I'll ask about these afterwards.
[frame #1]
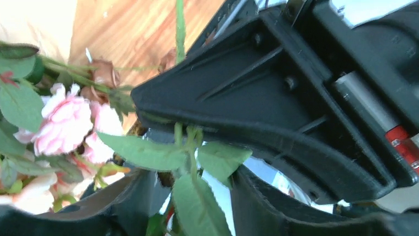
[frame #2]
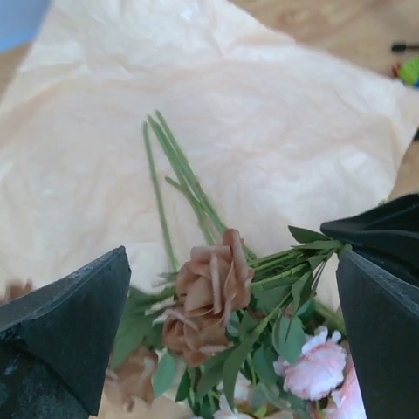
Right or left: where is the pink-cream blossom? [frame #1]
left

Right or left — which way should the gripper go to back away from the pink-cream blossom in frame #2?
left

